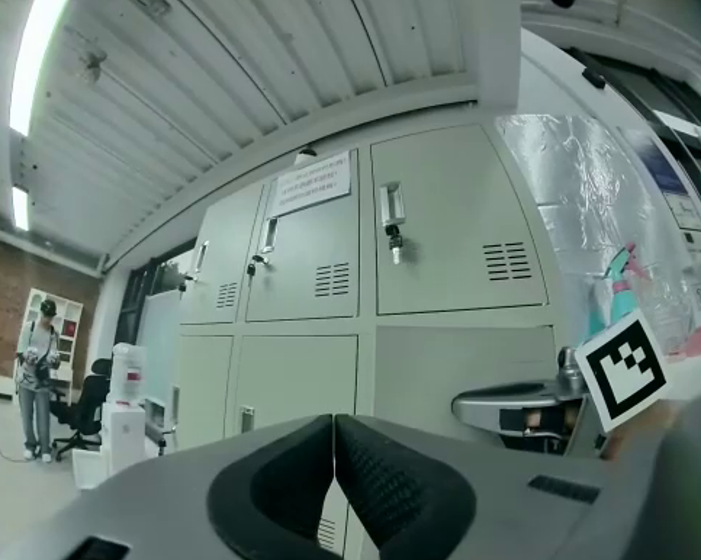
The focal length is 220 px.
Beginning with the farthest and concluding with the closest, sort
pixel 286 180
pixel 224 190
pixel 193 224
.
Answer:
pixel 193 224, pixel 224 190, pixel 286 180

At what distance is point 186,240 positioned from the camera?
240.2 cm

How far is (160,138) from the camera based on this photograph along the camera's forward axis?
4.415ft

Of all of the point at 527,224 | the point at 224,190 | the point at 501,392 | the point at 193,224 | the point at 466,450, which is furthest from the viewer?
the point at 193,224

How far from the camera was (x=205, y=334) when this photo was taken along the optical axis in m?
0.496

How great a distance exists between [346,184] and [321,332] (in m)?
0.336

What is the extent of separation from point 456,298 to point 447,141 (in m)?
0.362

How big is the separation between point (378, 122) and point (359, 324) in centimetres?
152.4

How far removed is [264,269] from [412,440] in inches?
19.04

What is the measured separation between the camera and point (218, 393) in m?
0.414

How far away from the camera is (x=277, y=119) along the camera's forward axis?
1.444 m

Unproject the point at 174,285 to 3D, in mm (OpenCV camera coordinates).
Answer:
(-2247, 17, 2346)

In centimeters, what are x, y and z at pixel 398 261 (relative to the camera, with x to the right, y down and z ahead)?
(8.2, -3.2, 37.8)

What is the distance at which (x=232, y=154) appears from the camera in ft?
5.493

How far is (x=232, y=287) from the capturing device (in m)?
0.513

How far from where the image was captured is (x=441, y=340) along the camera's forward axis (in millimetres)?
304

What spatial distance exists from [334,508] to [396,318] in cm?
33.7

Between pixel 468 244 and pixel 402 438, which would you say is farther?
pixel 468 244

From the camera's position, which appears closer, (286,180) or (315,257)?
(315,257)

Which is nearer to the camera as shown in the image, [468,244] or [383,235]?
[468,244]

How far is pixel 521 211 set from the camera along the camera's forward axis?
33.1cm

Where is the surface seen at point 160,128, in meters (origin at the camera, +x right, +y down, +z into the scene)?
(-1.506, -1.307, 1.260)

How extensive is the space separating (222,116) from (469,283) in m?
1.974
